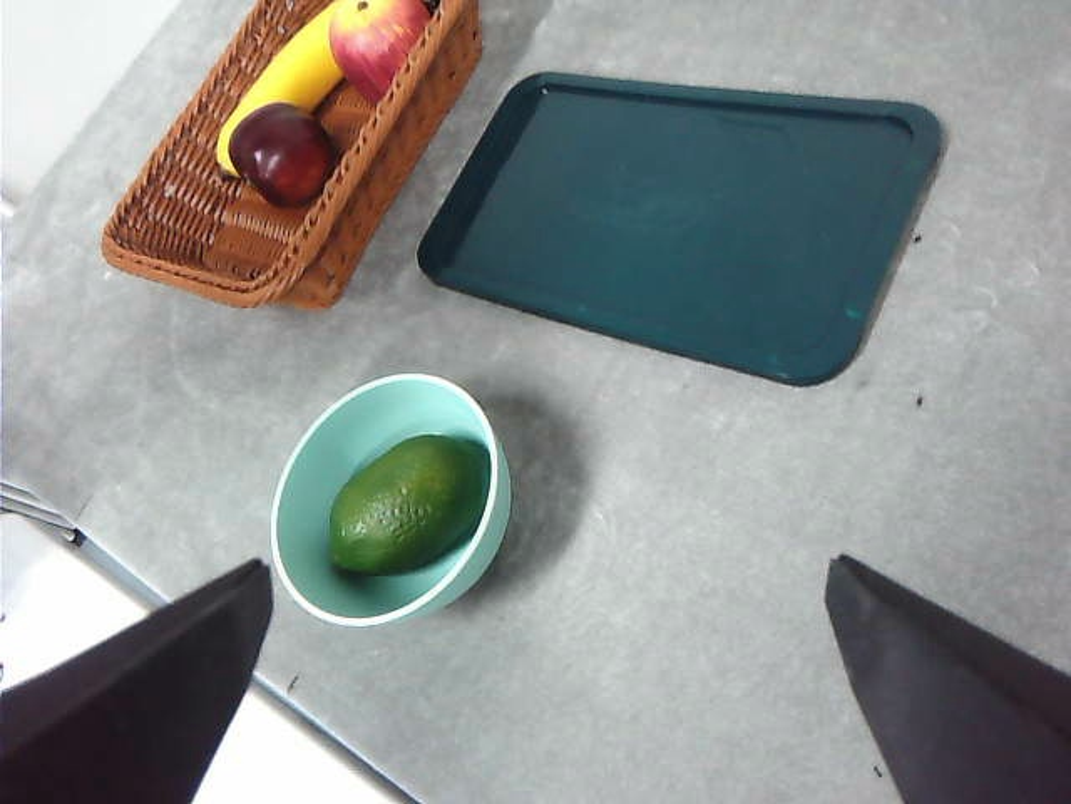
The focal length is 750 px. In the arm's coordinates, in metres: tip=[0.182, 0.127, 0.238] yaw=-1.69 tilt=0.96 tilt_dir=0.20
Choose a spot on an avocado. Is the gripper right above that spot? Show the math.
Avocado: at (407, 503)
Going straight down, the gripper lands at: (778, 732)
Error right in the picture ≈ -0.145 m
Error up in the picture ≈ 0.097 m
Picture right, in the arm's axes = (cos(yaw), sin(yaw)) = (cos(-1.69), sin(-1.69)) = (-0.119, -0.993)
Picture up, in the arm's axes = (-sin(yaw), cos(yaw)) = (0.993, -0.119)
Move = error right * picture right + error up * picture up = -0.145 * (-0.119, -0.993) + 0.097 * (0.993, -0.119) = (0.114, 0.132) m
Goal = tip + move = (0.182, 0.127) + (0.114, 0.132) = (0.296, 0.259) m
Length of the move = sqrt(0.114^2 + 0.132^2) = 0.174 m
Lined up (within 0.02 m)? 0.174 >= 0.02, so no
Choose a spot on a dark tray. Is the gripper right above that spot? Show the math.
Dark tray: at (688, 218)
Going straight down, the gripper lands at: (778, 732)
Error right in the picture ≈ -0.008 m
Error up in the picture ≈ 0.254 m
Picture right, in the arm's axes = (cos(yaw), sin(yaw)) = (cos(-1.69), sin(-1.69)) = (-0.119, -0.993)
Picture up, in the arm's axes = (-sin(yaw), cos(yaw)) = (0.993, -0.119)
Move = error right * picture right + error up * picture up = -0.008 * (-0.119, -0.993) + 0.254 * (0.993, -0.119) = (0.253, -0.022) m
Goal = tip + move = (0.182, 0.127) + (0.253, -0.022) = (0.435, 0.105) m
Length of the move = sqrt(0.253^2 + (-0.022)^2) = 0.254 m
Lined up (within 0.02 m)? 0.254 >= 0.02, so no
